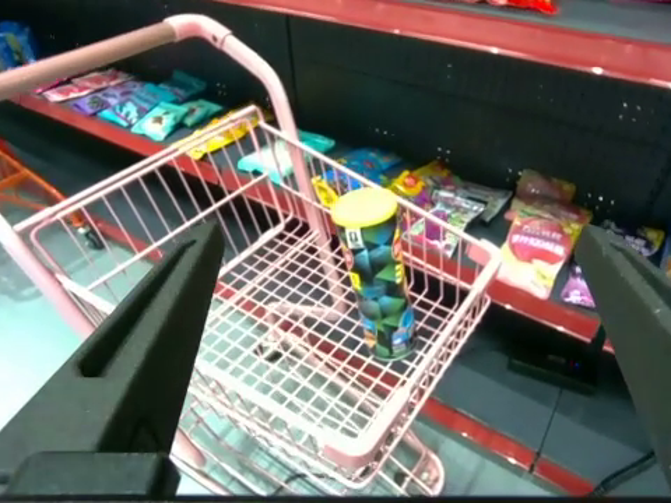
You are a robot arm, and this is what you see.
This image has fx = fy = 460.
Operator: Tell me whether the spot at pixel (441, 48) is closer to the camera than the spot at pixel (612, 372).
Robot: Yep
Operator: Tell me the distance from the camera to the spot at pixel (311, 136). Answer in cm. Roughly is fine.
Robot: 110 cm, roughly.
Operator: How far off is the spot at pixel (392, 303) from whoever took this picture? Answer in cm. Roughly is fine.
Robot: It's 50 cm away.
